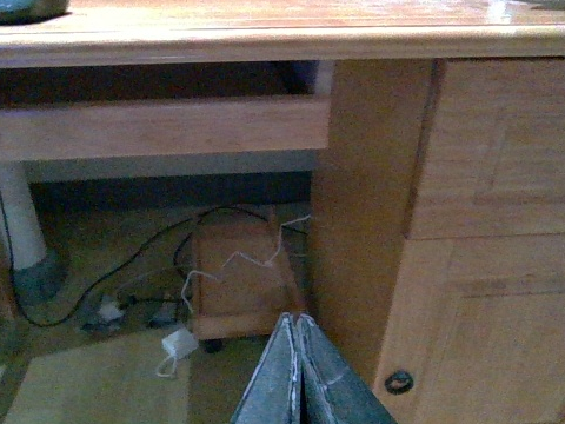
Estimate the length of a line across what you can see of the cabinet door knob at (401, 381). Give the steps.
True size ≈ 4.0 cm
Opposite edges: (386, 389), (411, 376)
Size in the image = sqrt((411 - 386)^2 + (389 - 376)^2) = 28 px
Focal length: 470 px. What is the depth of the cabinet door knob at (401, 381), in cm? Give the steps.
Distance = focal length * true size / size in the image = 470 * 4.0 / 28 = 67.1 cm
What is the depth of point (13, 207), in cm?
108.8
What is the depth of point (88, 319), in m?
1.140
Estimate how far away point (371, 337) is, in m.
0.666
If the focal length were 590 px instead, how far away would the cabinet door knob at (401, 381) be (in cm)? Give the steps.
Distance = focal length * true size / size in the image = 590 * 4.0 / 28 = 84.3 cm
